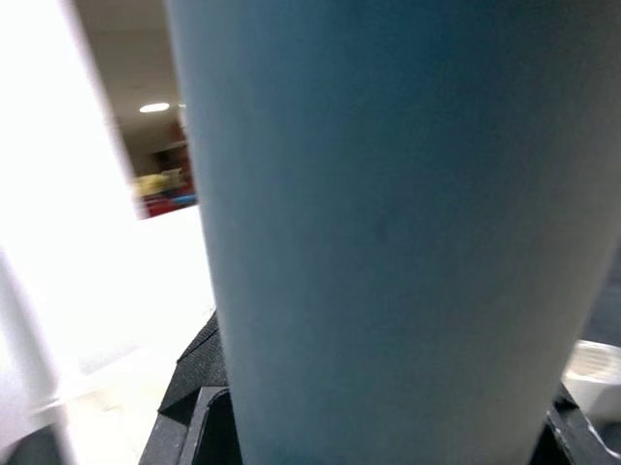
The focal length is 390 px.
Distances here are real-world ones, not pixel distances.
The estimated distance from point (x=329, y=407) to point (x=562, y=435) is 38 millimeters.
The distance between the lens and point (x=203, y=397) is 62 millimeters.
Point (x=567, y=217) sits 44 millimeters from the camera.
